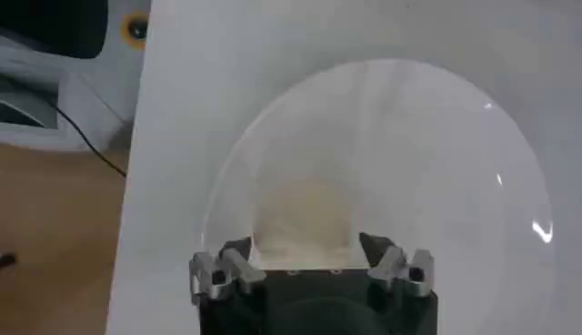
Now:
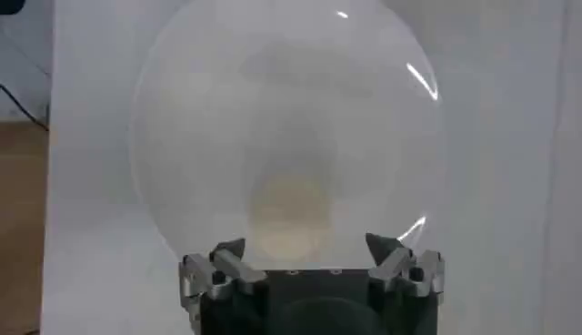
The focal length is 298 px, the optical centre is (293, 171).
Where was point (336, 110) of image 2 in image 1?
[424, 210]
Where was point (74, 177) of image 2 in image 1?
[138, 278]
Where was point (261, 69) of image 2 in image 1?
[344, 165]
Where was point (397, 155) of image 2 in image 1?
[492, 262]
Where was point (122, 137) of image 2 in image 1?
[191, 236]
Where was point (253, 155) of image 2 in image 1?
[328, 259]
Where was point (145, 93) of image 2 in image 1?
[220, 197]
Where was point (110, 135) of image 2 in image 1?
[179, 234]
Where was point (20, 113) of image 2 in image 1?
[87, 146]
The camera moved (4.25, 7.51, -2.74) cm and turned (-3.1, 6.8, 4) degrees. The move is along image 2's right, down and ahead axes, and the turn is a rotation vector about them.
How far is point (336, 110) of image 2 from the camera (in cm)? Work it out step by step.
Match in image 1: (424, 210)
Lens distortion: small
Corrected for the turn = (424, 210) rotated by (3.1, -6.8, -4) degrees = (385, 185)
Disparity in y = 185 - 110 = 75 px
Pixels from centre = 185 - 171 = 14 px
Depth = (focal length * move down - pixels from centre * move ahead) / disparity = (298 * 7.51 - 14 * (-2.74)) / 75 = (2237.98 - (-38.36)) / 75 = 2276.34 / 75 = 30.4 cm
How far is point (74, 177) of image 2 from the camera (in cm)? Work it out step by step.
Match in image 1: (138, 278)
Lens distortion: small
Corrected for the turn = (138, 278) rotated by (3.1, -6.8, -4) degrees = (102, 279)
Disparity in y = 279 - 177 = 102 px
Pixels from centre = 279 - 171 = 108 px
Depth = (focal length * move down - pixels from centre * move ahead) / disparity = (298 * 7.51 - 108 * (-2.74)) / 102 = (2237.98 - (-295.92)) / 102 = 2533.9 / 102 = 24.8 cm
